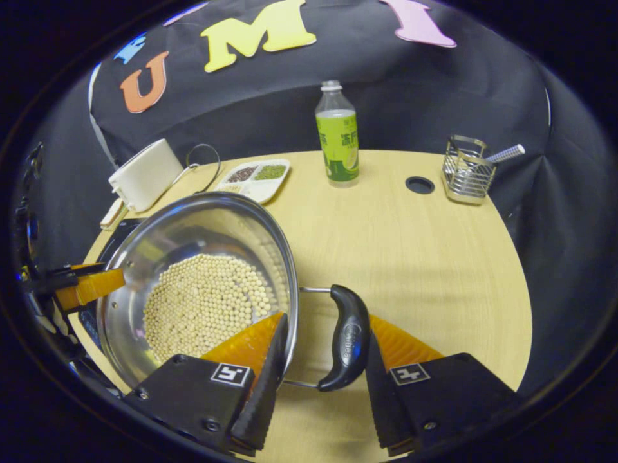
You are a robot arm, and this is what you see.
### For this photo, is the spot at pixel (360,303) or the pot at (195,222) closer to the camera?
the spot at pixel (360,303)

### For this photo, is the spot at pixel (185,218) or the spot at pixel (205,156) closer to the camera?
the spot at pixel (185,218)

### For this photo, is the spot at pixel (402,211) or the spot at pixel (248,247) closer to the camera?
the spot at pixel (248,247)

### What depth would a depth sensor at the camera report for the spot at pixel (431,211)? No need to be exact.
about 286 mm

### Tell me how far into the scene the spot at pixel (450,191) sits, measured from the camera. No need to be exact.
about 281 mm

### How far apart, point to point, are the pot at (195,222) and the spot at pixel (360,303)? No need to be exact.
about 205 mm

